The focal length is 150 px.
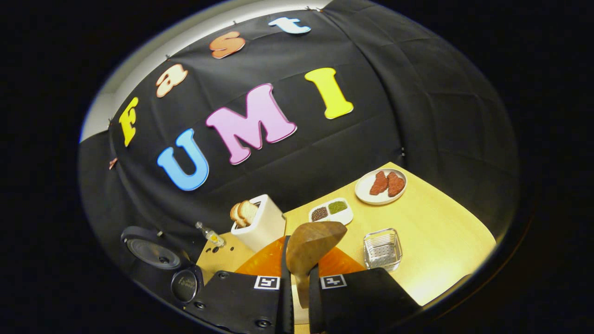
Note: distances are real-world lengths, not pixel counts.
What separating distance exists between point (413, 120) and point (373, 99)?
0.29 metres

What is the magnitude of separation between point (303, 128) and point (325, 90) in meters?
0.26

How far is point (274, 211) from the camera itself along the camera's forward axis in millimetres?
550

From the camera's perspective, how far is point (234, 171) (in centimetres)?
68.1

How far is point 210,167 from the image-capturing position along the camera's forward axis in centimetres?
65.3

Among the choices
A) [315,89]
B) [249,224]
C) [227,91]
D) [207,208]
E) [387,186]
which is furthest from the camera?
[207,208]

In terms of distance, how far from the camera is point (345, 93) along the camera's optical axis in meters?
0.66

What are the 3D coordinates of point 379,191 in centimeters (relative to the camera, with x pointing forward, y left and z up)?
(49.0, -30.3, -8.9)

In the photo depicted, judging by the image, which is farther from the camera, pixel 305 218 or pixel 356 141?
pixel 356 141

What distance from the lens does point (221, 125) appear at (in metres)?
0.60

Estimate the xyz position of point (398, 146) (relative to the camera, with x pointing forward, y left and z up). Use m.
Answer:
(0.805, -0.662, 0.183)

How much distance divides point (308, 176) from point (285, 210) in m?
0.25

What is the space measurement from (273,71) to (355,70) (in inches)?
18.51

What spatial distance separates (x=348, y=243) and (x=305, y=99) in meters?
0.69

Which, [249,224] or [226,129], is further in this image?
[226,129]

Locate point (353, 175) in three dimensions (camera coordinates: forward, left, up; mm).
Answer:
(796, -316, -30)

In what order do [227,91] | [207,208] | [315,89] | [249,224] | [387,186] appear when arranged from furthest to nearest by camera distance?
1. [207,208]
2. [315,89]
3. [227,91]
4. [387,186]
5. [249,224]

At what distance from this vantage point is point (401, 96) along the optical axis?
601mm

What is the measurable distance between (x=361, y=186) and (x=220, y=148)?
2.175 ft

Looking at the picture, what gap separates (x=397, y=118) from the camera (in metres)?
0.72

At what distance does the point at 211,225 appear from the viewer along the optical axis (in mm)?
759

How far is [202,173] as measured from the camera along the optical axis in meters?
0.66

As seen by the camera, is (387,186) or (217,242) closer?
(387,186)
